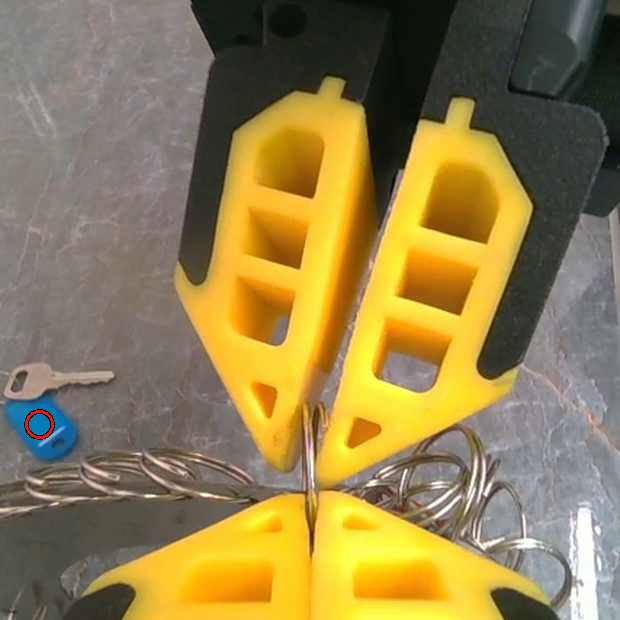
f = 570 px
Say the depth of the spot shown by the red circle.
Around 27.4 centimeters.
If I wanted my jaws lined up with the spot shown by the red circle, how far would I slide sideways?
13.1 centimeters to the left, approximately.
